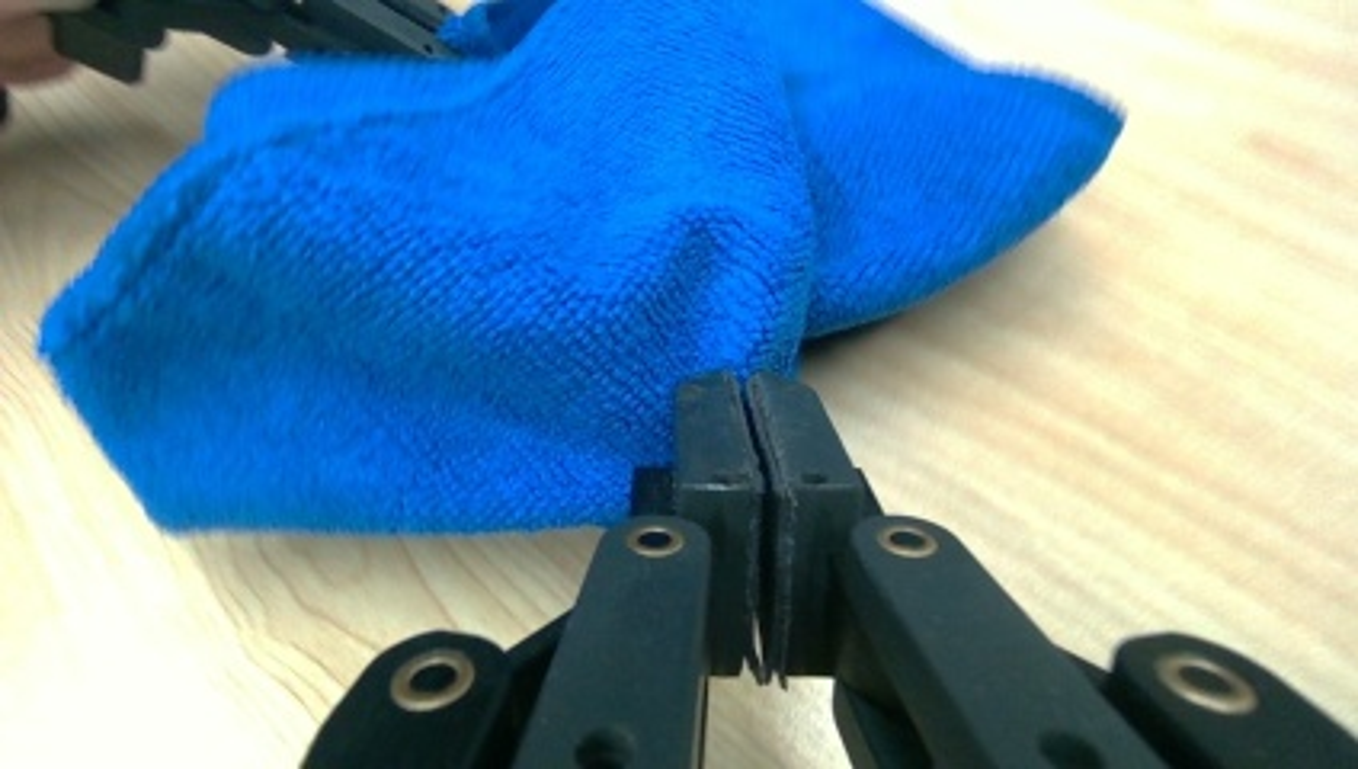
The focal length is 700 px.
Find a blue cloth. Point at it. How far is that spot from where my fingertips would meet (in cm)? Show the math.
Where the fingertips would meet: pixel (732, 424), depth ≈ 11.2 cm
Blue cloth: pixel (389, 318), depth ≈ 10.9 cm
Ahead = object depth - fingertip depth = 10.9 - 11.2 = -0.3 cm
Right of the fingertips ≈ -5.4 cm
Down from the fingertips ≈ -1.7 cm
Straight-line distance = √(ahead² + right² + down²) = √((-0.3)² + (-5.4)² + (-1.7)²) = 5.7 cm
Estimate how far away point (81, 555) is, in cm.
14.1
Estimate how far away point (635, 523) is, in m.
0.072
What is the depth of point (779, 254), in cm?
10.8
